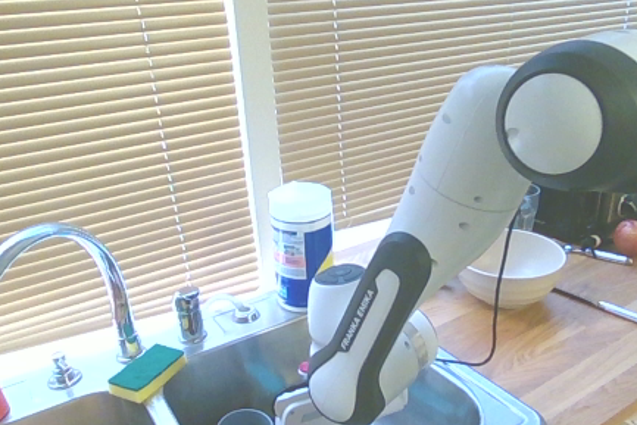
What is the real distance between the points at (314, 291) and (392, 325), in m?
0.182
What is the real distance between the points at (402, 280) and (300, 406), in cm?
31.8
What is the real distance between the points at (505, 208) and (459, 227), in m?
0.046
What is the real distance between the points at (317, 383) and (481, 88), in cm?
36.1
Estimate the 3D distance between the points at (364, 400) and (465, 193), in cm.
25.2
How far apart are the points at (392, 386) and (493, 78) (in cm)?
34.8
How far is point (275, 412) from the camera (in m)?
0.799
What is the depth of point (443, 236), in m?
0.555
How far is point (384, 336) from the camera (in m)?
0.591
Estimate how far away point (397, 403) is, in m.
0.865
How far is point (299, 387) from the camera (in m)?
0.798
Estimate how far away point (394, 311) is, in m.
0.577
